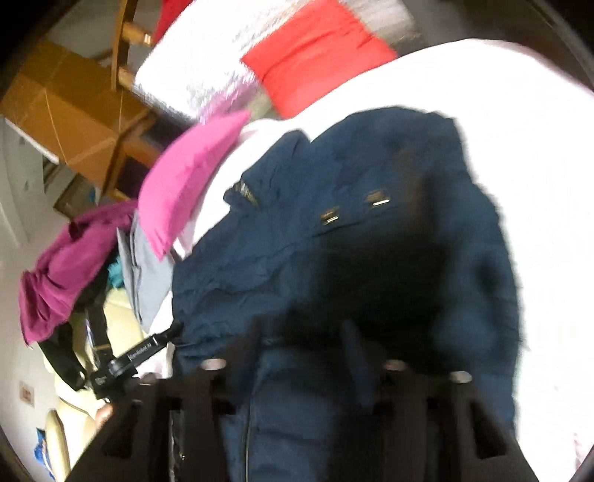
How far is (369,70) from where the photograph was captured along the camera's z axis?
15.88 inches

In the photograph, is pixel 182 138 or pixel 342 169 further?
pixel 182 138

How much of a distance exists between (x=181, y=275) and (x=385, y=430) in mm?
396

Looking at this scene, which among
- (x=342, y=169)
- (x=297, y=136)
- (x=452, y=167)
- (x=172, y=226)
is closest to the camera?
(x=452, y=167)

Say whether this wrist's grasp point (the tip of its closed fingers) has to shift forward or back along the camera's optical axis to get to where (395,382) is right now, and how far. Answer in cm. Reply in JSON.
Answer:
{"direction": "back", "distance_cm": 6.2}

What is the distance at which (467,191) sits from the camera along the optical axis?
0.117 m

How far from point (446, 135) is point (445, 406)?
0.656ft

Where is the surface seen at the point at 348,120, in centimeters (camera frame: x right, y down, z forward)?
(6.1, -17.8, 24.6)

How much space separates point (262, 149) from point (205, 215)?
8.24 inches

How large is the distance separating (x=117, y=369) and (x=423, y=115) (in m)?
0.468

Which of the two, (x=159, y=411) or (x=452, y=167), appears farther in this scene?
(x=452, y=167)

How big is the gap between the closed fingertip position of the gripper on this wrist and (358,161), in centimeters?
18.2

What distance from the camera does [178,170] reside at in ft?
1.420

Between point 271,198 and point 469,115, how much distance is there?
28.7cm

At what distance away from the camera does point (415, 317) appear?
0.409ft

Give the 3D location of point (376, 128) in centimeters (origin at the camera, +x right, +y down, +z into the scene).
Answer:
(8.4, -14.7, 21.3)

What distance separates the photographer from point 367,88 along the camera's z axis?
0.343 m

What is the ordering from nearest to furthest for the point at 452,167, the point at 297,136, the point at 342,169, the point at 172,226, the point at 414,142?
the point at 452,167, the point at 414,142, the point at 342,169, the point at 297,136, the point at 172,226

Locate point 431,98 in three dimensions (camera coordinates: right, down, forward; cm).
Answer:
(18.6, -22.9, 22.1)

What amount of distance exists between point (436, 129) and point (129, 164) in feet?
3.315

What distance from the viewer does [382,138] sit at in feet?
0.674

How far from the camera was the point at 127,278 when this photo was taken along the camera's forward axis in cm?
58.8

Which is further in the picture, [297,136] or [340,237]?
[297,136]

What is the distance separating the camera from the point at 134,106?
1.995 feet

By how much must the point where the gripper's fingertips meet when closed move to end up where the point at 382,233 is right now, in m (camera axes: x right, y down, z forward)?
(0.056, -0.056, 0.021)

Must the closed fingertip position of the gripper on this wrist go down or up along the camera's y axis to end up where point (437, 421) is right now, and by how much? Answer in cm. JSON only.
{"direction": "down", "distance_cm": 1.8}

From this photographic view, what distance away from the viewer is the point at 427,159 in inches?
6.03
